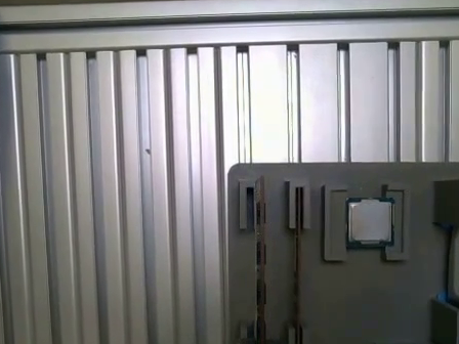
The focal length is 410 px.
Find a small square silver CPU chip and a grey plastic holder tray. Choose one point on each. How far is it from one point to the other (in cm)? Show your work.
Small square silver CPU chip: at (368, 214), depth ~ 30.2 cm
Grey plastic holder tray: at (366, 298), depth ~ 31.8 cm
Gap across the image ~ 6.6 cm
Depth gap = 31.8 - 30.2 = 1.6 cm
Total distance = sqrt(gap across the image**2 + depth gap**2) = sqrt(6.6**2 + 1.6**2) = 6.8 cm
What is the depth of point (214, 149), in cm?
31.9
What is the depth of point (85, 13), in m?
0.312
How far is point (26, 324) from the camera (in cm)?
33.0
